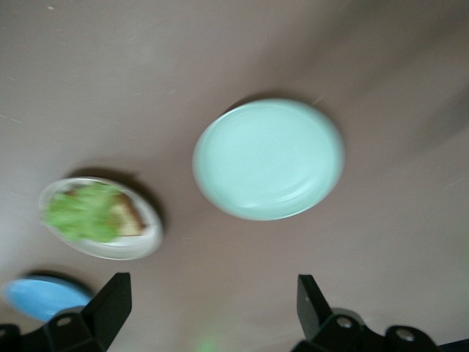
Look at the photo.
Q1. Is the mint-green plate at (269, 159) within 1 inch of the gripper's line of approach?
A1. no

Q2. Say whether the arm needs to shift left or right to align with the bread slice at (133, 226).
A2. left

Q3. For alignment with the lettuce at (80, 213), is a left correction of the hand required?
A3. yes

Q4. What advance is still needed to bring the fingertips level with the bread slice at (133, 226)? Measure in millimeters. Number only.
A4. 330

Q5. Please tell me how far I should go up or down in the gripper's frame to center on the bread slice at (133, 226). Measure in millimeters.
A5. down by 66

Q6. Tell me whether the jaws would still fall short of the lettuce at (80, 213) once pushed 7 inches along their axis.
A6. yes

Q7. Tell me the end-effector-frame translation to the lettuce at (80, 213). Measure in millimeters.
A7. left by 237, down by 31 and forward by 290

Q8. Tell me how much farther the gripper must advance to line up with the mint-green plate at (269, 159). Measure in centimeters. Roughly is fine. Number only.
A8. 26

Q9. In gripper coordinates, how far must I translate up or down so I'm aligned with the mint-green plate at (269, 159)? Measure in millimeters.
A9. up by 56

